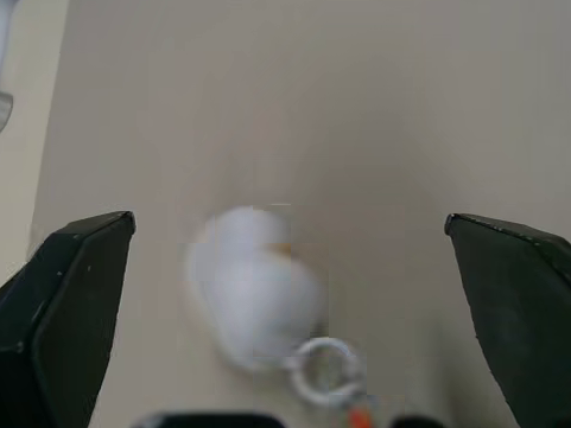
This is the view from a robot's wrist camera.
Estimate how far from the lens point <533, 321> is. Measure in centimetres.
7.8 centimetres.

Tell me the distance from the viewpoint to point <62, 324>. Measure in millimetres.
63 millimetres or so.

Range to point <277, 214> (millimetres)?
Point <277, 214> sits about 210 millimetres away.

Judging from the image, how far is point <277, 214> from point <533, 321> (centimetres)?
~14.0 centimetres

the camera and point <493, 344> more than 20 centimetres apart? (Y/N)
N

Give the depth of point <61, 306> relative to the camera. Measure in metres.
0.063 metres, roughly.

